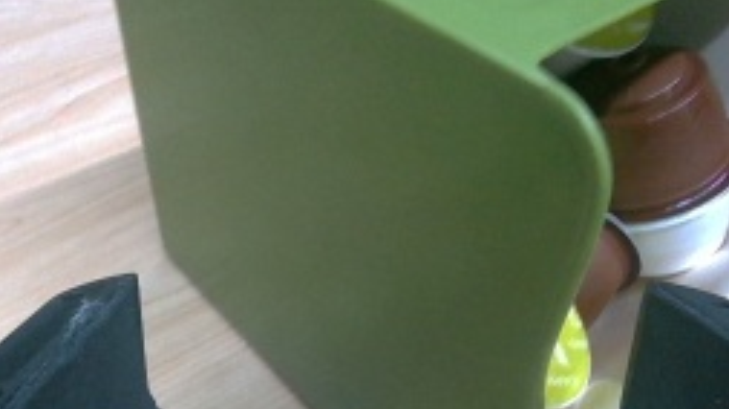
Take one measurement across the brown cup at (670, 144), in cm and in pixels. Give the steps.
True span ≈ 4.4 cm
Opposite edges: (643, 49), (689, 210)
Apparent span = √((689 - 643)² + (210 - 49)²) = 167 px
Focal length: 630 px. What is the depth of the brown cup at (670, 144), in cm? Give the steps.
Depth = focal length · true span / apparent span = 630 · 4.4 / 167 = 16.6 cm
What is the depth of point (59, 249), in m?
0.228
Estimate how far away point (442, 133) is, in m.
0.094
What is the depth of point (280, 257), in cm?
15.5
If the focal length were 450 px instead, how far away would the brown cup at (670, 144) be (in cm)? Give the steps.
Depth = focal length · true span / apparent span = 450 · 4.4 / 167 = 11.9 cm
